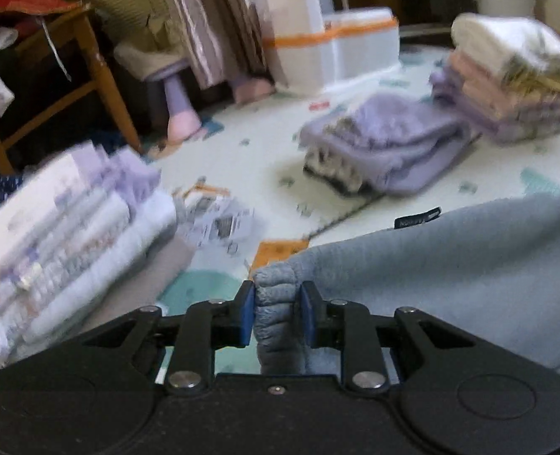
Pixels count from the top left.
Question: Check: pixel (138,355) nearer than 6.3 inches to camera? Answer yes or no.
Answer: Yes.

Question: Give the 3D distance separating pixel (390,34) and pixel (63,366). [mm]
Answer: 931 millimeters.

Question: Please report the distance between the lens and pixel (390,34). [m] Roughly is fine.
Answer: 0.70 meters.

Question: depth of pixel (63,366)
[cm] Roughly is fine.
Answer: 5 centimeters.

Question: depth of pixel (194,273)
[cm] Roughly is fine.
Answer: 35 centimeters.

